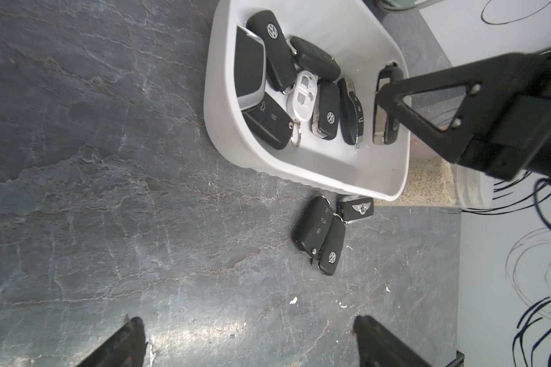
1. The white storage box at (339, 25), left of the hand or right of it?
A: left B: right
B
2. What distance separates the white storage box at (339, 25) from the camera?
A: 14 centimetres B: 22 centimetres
B
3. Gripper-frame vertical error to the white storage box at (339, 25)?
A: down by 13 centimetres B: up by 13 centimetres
B
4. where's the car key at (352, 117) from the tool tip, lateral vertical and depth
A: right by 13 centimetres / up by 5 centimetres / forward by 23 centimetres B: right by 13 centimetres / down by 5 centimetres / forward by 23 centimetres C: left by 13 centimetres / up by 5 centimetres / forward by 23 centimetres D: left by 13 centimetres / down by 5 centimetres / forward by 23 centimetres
A
